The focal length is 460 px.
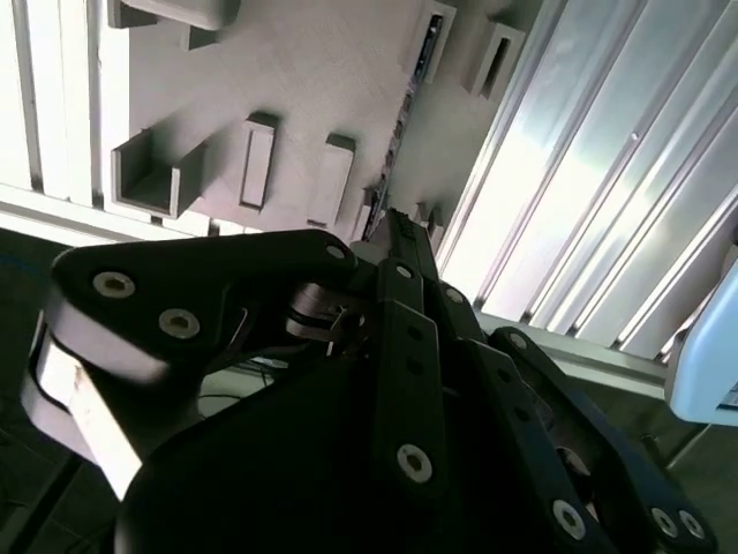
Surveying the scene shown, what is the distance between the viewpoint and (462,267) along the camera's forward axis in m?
0.33

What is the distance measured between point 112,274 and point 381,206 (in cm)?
22.3

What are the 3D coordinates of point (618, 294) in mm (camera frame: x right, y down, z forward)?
(184, 16, 333)

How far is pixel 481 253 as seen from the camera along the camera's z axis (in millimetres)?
320

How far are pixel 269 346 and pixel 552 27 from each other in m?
0.24

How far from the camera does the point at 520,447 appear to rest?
0.08m

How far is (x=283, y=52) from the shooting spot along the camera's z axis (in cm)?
24.9

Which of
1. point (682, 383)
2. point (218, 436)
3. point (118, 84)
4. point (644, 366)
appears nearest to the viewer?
point (218, 436)

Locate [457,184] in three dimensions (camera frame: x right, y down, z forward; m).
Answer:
(0.056, -0.056, 0.287)

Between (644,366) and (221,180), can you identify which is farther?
(644,366)

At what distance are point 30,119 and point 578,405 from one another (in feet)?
1.11

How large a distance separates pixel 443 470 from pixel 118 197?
255 mm

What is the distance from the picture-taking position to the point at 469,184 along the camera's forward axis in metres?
0.29

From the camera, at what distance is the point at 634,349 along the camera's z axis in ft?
1.18

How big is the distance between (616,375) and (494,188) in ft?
0.66

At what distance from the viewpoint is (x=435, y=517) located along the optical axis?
6.3 centimetres

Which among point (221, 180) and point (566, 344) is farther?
point (566, 344)

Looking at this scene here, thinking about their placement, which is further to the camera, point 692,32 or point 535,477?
point 692,32

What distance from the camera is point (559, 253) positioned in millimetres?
317

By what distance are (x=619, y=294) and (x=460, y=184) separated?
153 mm

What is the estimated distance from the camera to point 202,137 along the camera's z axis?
27.6 centimetres

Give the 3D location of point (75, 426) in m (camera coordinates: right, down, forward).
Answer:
(-0.054, 0.028, 0.083)

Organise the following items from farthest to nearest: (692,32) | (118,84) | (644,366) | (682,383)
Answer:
(644,366) → (682,383) → (118,84) → (692,32)
